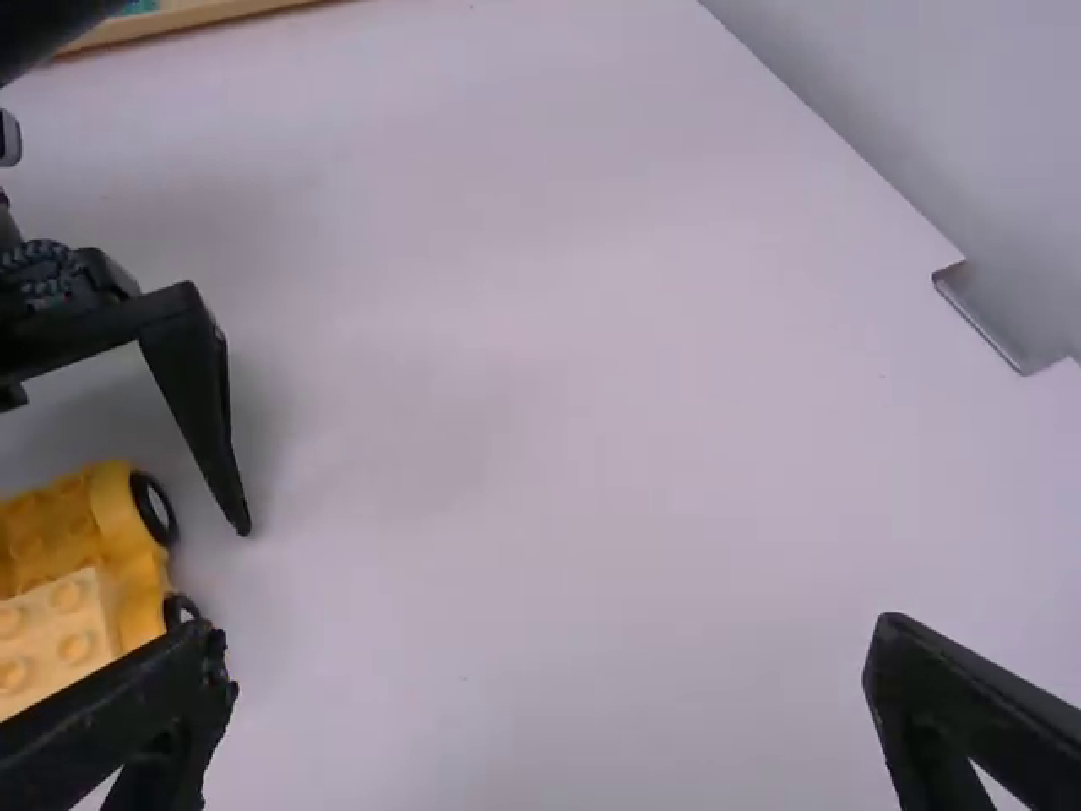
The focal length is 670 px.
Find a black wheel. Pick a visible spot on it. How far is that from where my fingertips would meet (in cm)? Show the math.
Where the fingertips would meet: pixel (547, 656), depth ≈ 9.5 cm
Black wheel: pixel (152, 502), depth ≈ 23.1 cm
Forward = object depth − fingertip depth = 23.1 − 9.5 = 13.6 cm
Right of the fingertips ≈ -13.8 cm
Down from the fingertips ≈ -0.3 cm
Distance = √(forward² + right² + down²) = √(13.6² + (-13.8)² + (-0.3)²) = 19.4 cm
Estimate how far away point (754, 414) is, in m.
0.280
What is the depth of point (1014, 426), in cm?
28.6
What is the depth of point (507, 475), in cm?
25.9
